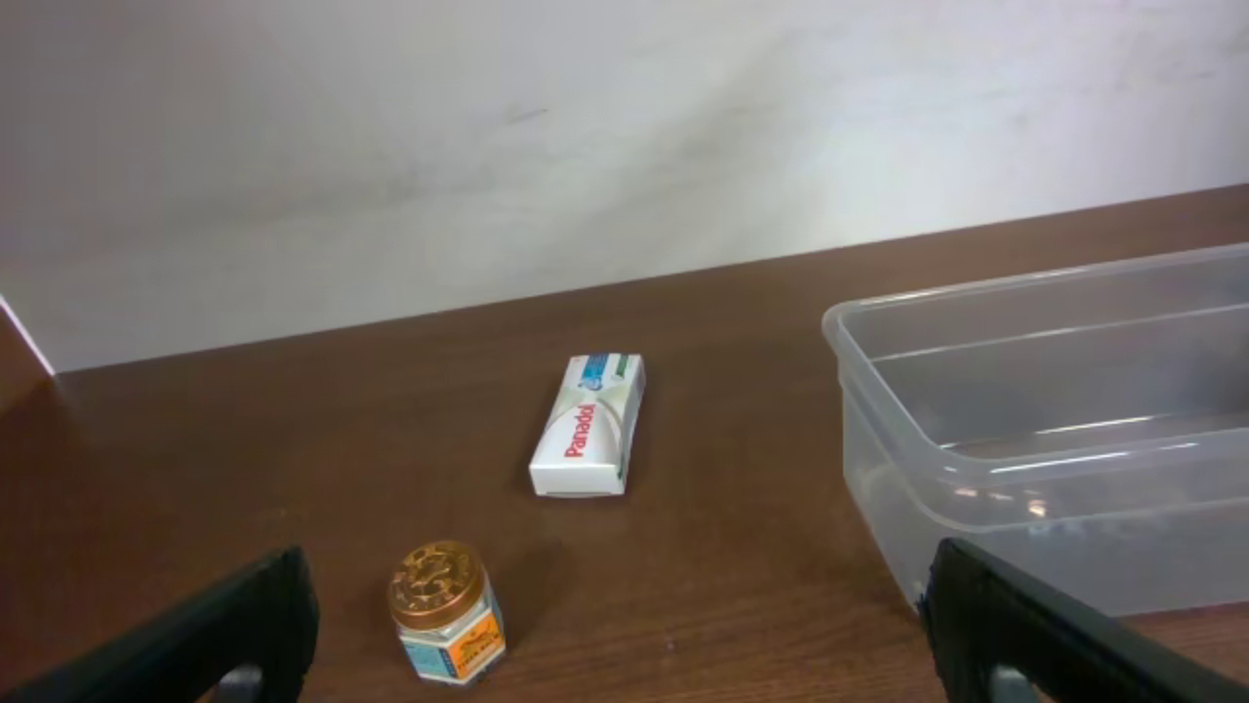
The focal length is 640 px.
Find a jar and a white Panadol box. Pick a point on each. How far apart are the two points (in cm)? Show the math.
Jar: pixel (443, 608), depth ≈ 24.7 cm
White Panadol box: pixel (578, 467), depth ≈ 35.0 cm
Difference across the image ≈ 5.8 cm
Depth difference = 35.0 - 24.7 = 10.3 cm
Straight-line distance = sqrt(difference across the image^2 + depth difference^2) = sqrt(5.8^2 + 10.3^2) = 11.8 cm
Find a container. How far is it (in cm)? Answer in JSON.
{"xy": [1047, 387], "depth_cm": 34.0}
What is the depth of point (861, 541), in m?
0.31
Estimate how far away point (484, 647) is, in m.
0.27
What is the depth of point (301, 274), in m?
0.60
